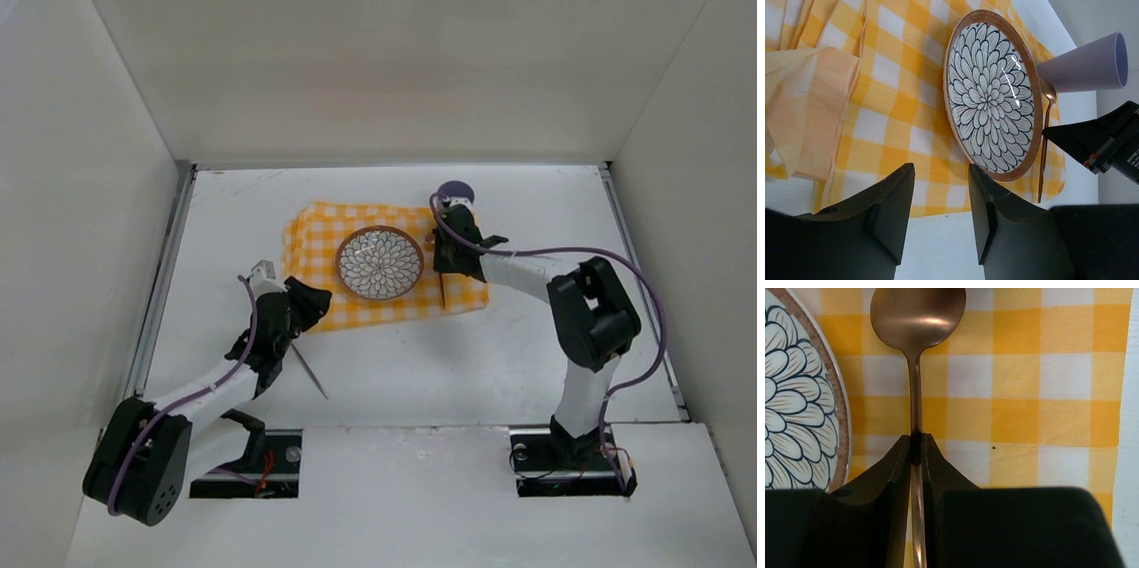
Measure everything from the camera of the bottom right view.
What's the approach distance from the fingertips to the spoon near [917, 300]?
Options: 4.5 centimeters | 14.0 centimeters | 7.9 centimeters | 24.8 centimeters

4.5 centimeters

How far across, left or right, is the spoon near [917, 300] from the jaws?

0.1 centimeters right

